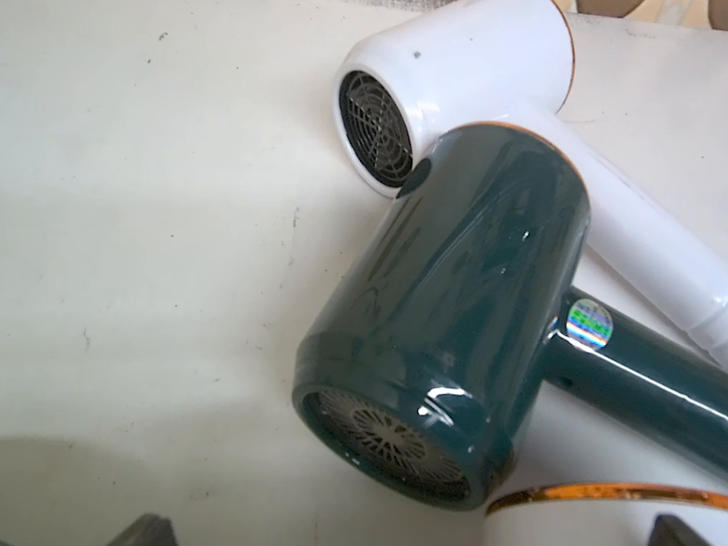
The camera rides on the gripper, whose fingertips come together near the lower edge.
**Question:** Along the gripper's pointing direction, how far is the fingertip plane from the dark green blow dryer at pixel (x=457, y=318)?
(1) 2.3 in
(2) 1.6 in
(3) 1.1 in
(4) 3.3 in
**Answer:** (2) 1.6 in

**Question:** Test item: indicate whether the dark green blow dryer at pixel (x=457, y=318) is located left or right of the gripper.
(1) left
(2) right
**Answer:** (2) right

